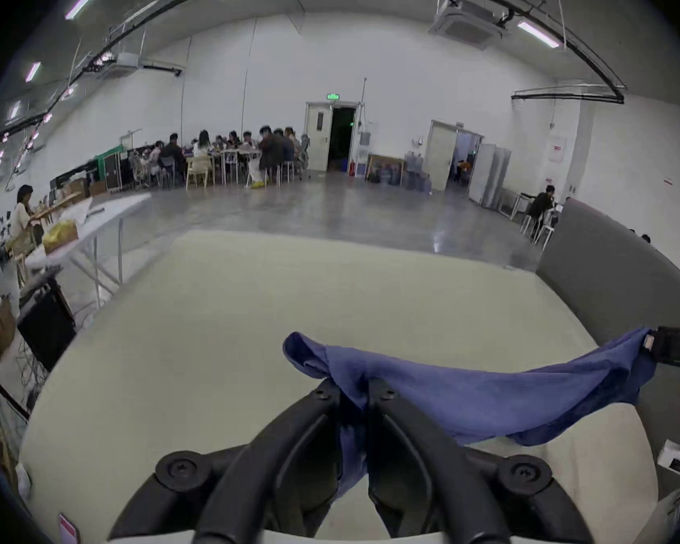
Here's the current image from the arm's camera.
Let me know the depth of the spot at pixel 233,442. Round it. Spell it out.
Twelve inches
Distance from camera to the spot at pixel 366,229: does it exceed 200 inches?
No
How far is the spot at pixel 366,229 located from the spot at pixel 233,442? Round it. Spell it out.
One hundred two inches
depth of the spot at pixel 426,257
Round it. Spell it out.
Thirty-nine inches
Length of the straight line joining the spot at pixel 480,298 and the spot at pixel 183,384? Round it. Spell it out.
Thirty-seven inches
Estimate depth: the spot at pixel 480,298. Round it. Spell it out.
Twenty-nine inches
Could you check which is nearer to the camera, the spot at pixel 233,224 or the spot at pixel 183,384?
The spot at pixel 183,384
